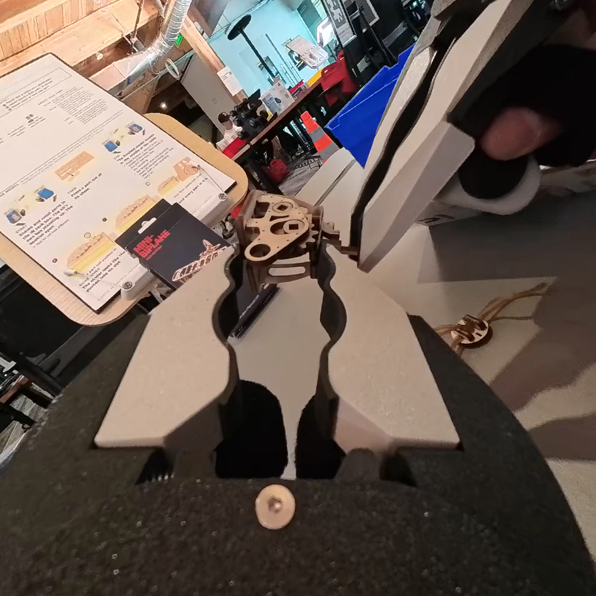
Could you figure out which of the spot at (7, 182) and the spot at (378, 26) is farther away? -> The spot at (378, 26) is farther.
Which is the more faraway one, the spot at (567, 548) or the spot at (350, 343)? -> It's the spot at (350, 343).
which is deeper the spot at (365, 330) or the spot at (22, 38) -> My answer is the spot at (22, 38).
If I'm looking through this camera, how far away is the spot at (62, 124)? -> Estimated at 493mm.
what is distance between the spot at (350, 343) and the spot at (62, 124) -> About 643mm.
